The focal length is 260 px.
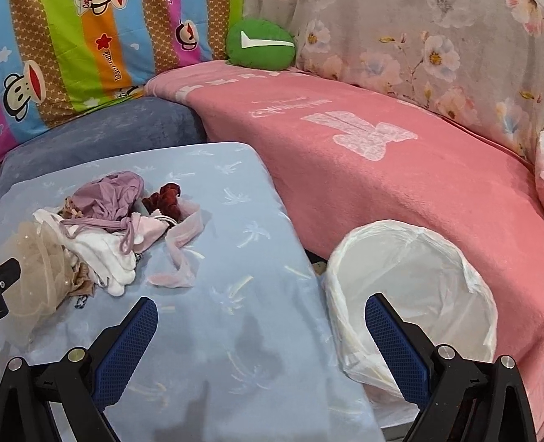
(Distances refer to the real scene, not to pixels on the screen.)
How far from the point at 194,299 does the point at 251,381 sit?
10.6 cm

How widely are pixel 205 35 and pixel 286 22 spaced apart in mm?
419

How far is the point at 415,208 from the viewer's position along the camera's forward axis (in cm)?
36.4

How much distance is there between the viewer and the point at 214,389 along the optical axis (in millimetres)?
186

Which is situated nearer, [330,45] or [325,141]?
[325,141]

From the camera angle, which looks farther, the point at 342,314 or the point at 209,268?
the point at 209,268

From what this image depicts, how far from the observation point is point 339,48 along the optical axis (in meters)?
0.931

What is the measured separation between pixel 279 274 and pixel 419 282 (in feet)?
0.836

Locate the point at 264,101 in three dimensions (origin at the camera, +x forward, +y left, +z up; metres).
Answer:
(0.640, 0.017, 0.320)

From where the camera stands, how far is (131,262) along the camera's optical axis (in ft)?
0.832

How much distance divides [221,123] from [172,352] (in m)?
0.599

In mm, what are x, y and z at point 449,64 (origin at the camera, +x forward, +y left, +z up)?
(627, -638, 562)

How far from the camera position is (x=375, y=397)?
7.95 inches

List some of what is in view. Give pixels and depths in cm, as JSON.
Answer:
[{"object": "lined bin", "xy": [411, 282], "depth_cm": 38.0}]

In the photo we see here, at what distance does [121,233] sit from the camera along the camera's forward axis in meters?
0.265

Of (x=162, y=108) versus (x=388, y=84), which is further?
(x=388, y=84)

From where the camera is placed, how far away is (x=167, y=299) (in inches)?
9.86

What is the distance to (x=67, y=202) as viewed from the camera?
269 millimetres
